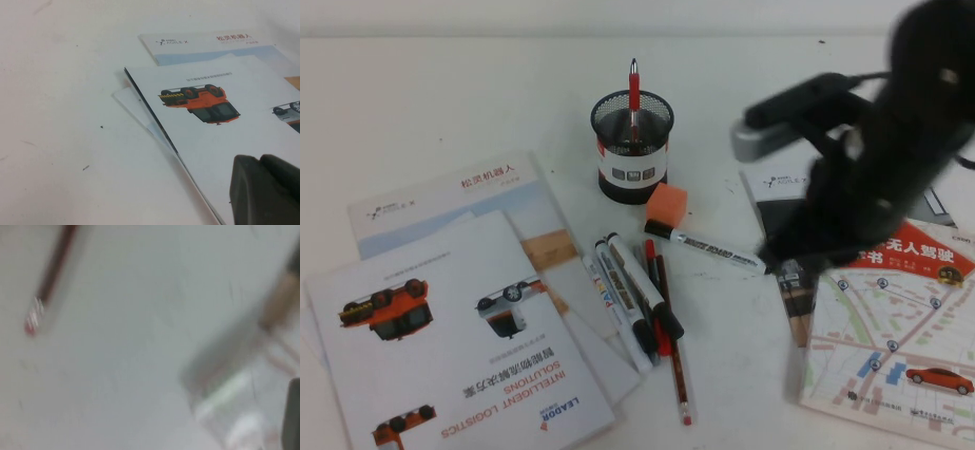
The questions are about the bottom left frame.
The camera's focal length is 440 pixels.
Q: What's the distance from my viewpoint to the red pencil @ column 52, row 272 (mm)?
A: 265
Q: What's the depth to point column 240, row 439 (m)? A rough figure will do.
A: 0.28
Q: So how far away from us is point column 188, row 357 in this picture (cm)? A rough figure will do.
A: 28
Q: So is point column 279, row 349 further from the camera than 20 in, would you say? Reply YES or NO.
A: NO.
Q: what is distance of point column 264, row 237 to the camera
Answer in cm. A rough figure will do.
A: 26
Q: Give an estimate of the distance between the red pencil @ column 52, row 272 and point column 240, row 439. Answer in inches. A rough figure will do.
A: 6
